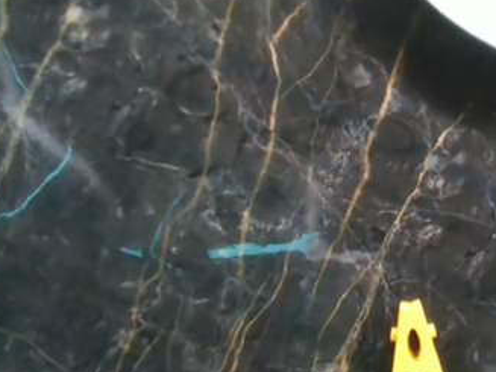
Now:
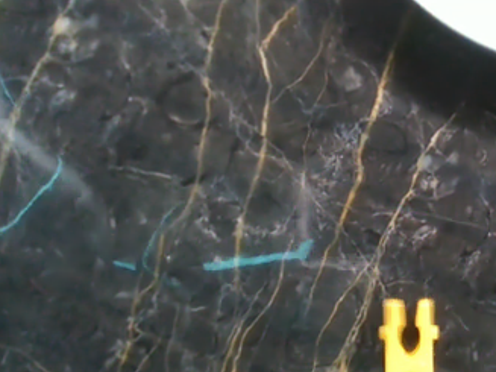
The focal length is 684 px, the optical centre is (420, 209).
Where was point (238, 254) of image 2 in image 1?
[243, 247]
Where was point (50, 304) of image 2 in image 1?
[55, 291]
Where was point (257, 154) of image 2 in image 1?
[264, 148]
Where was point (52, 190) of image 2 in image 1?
[60, 177]
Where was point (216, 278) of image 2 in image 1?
[220, 271]
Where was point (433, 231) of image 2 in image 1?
[437, 231]
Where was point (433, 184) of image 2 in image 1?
[439, 183]
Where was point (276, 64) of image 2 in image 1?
[286, 59]
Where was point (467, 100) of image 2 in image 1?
[476, 101]
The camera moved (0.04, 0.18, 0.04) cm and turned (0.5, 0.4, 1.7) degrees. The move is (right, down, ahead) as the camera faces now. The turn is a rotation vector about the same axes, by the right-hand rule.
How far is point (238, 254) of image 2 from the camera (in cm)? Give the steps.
Same point in image 1: (243, 247)
Lens distortion: small
With the camera's turn undone = (243, 247) rotated by (-0.5, -0.4, -1.7) degrees = (239, 258)
Disparity in y = 258 - 254 = 4 px, too small to triangulate
Estimated depth ≈ 26.7 cm
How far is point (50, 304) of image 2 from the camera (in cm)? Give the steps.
Same point in image 1: (55, 291)
Lens distortion: small
With the camera's turn undone = (55, 291) rotated by (-0.5, -0.4, -1.7) degrees = (51, 308)
Disparity in y = 308 - 304 = 4 px, too small to triangulate
Estimated depth ≈ 26.4 cm
